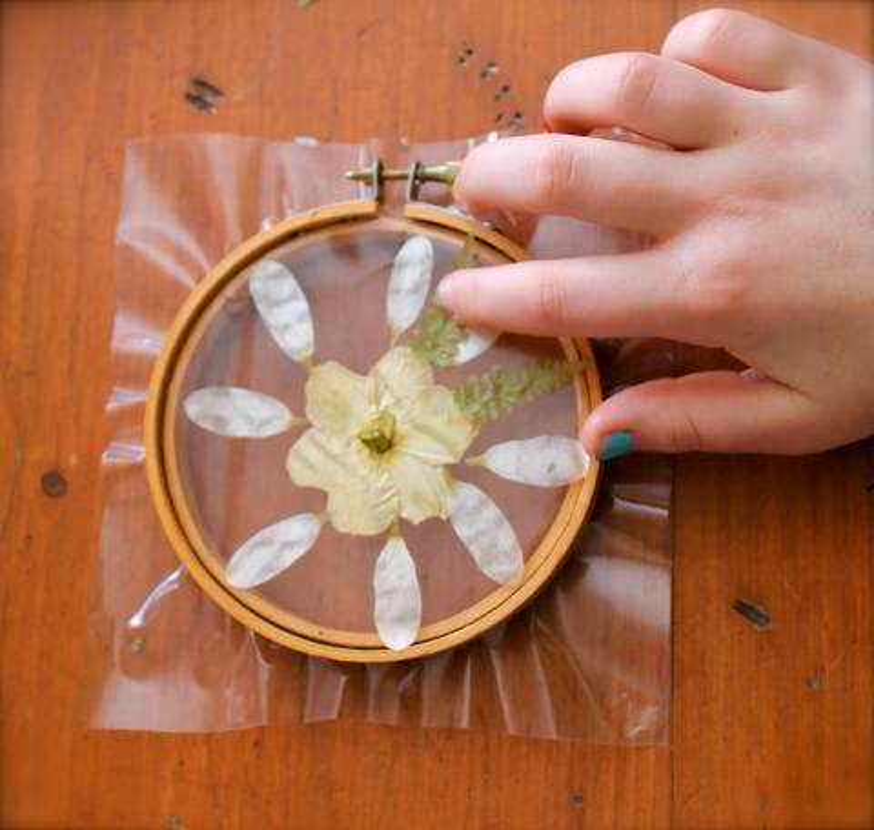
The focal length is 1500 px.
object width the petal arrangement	9.4 centimeters.
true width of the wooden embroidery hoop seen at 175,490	10.5 centimeters.
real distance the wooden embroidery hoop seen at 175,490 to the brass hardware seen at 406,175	9.1 centimeters.
